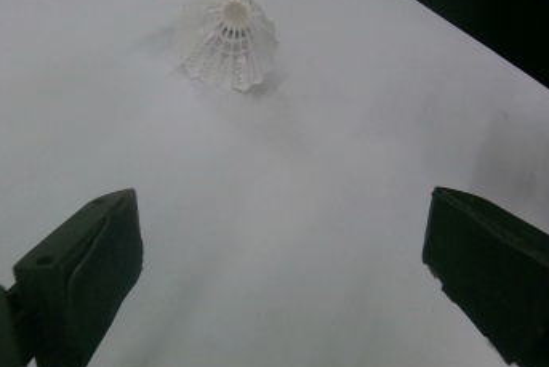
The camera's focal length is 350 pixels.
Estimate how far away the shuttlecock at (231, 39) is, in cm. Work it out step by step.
Physical size ≈ 7.4 cm
Edges: (176, 27), (276, 49)
Apparent size = √((276 - 176)² + (49 - 27)²) = 102 px
Distance from the camera = focal length × physical size / apparent size = 350 × 7.4 / 102 = 25.4 cm
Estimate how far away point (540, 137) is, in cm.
30.2
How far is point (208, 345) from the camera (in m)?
0.158
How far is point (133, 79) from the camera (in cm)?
21.5
